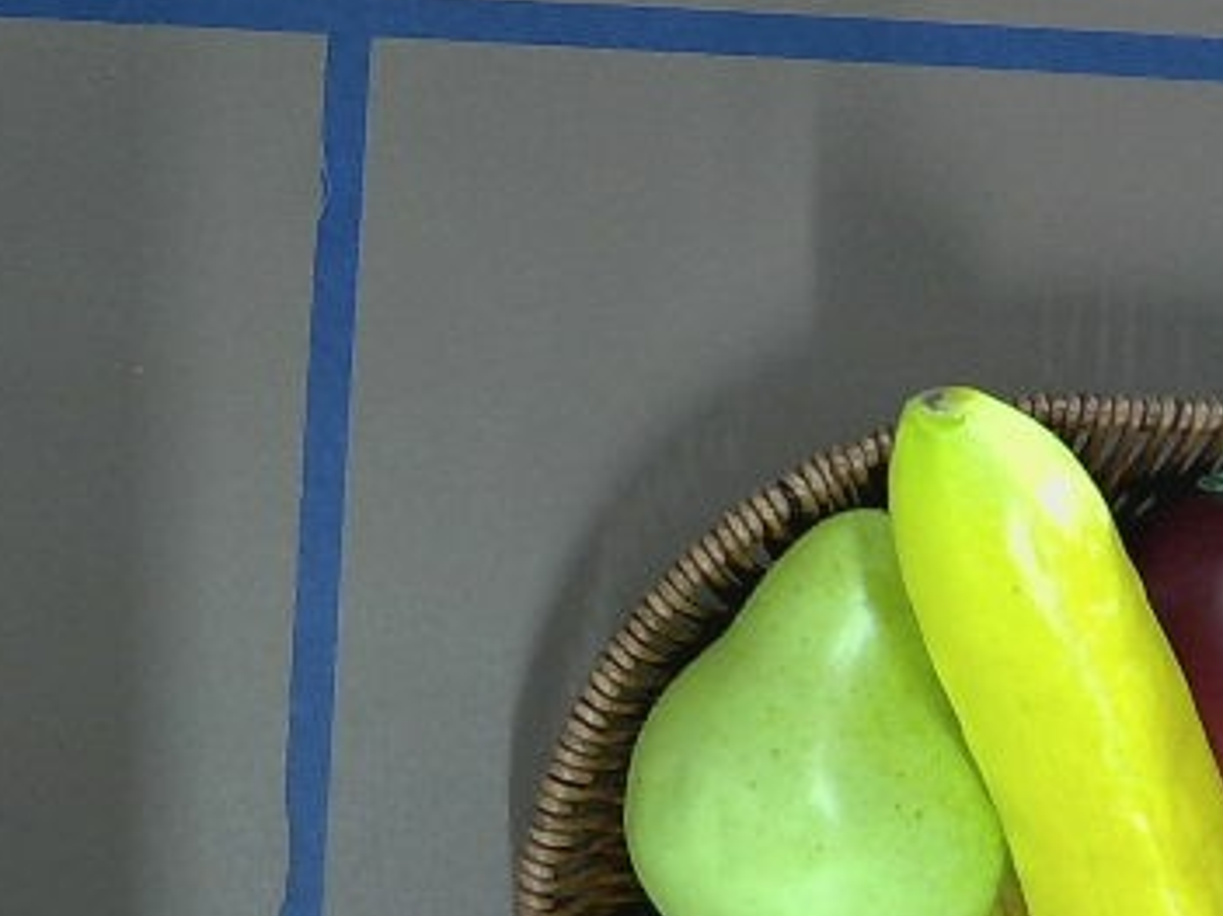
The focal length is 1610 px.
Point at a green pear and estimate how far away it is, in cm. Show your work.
Position in the image: (813, 778)
Edge pixels: (624, 835), (952, 717)
Size in the image = √((952 − 624)² + (835 − 717)²) = 349 px
True size ≈ 6.8 cm
Distance = focal length × true size ÷ size in the image = 1610 × 6.8 ÷ 349 = 31.4 cm
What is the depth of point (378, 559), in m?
0.367
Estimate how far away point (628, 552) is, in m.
0.368
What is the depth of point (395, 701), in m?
0.368
